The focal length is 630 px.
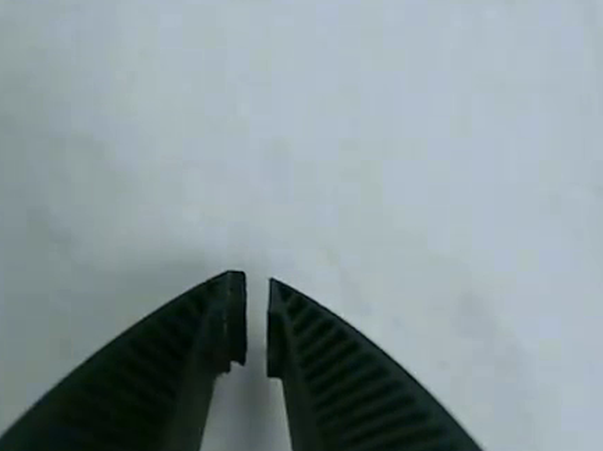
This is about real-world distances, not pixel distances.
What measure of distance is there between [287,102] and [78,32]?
0.058 meters

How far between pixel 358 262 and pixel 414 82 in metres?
0.051

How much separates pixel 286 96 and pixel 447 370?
0.083 meters

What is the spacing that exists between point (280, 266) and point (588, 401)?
0.087 meters

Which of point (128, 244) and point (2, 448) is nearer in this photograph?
point (2, 448)

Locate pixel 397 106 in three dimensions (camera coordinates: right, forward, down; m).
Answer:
(0.026, 0.169, -0.032)

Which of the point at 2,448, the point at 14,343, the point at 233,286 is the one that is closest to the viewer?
the point at 2,448

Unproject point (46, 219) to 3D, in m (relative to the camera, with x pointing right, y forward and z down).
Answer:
(-0.066, 0.160, -0.002)

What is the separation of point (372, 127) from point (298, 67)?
0.084ft

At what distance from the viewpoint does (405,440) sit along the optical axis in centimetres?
9.0

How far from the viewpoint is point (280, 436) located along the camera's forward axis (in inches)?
6.14

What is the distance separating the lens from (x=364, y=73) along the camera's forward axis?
0.554 ft

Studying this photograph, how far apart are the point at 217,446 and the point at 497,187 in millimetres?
99

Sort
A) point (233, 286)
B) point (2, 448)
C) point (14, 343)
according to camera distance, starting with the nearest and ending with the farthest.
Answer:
1. point (2, 448)
2. point (233, 286)
3. point (14, 343)

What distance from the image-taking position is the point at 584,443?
16.7 centimetres

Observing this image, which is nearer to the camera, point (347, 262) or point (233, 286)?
point (233, 286)

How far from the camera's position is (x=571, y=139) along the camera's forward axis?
173mm

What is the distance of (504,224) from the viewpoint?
169mm

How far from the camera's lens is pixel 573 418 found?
16.7 cm

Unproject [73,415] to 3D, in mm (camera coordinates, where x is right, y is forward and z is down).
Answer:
(-33, 91, 28)

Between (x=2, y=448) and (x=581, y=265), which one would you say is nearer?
(x=2, y=448)

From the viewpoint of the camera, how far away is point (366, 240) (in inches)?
6.48

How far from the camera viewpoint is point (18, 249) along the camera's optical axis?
0.159m
